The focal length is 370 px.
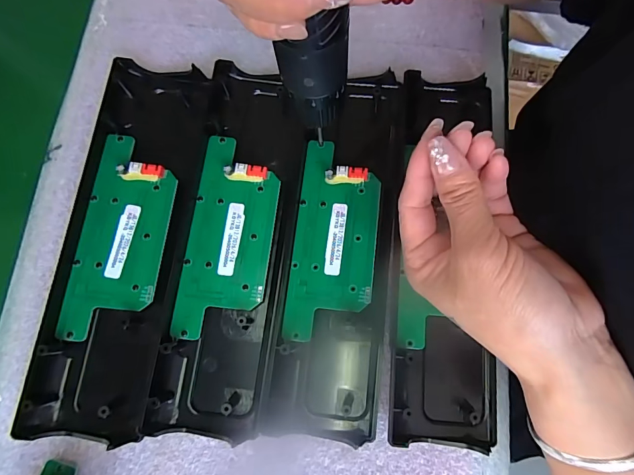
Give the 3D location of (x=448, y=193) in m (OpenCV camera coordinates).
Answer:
(0.063, -0.021, 0.172)

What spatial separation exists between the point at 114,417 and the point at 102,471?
0.036 m

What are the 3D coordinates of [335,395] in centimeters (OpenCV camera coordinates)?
(1.2, 9.9, 23.2)

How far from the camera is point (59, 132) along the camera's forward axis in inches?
11.18

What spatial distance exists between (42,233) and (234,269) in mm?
137

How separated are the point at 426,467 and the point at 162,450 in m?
0.162

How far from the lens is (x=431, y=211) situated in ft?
0.628

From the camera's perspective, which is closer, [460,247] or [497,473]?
[460,247]

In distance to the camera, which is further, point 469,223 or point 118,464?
point 118,464

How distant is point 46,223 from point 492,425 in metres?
0.323

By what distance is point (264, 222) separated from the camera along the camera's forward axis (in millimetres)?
255

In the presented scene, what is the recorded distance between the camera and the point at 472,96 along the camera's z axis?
0.273 metres

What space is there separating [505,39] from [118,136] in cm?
31.3

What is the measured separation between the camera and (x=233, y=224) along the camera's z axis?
25.4cm

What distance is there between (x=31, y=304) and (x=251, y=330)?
0.472ft

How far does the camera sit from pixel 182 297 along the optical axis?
0.245 m

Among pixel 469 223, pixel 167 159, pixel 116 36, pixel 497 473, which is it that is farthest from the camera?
pixel 116 36

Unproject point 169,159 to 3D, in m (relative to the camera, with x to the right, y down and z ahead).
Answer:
(-0.103, -0.055, 0.268)

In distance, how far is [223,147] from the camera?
26.7 cm

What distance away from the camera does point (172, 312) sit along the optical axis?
0.242m

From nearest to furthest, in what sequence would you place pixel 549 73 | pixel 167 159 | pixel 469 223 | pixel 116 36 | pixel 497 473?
pixel 469 223 < pixel 497 473 < pixel 167 159 < pixel 116 36 < pixel 549 73

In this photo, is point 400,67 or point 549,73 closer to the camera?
point 400,67

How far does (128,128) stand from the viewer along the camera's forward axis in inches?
10.92
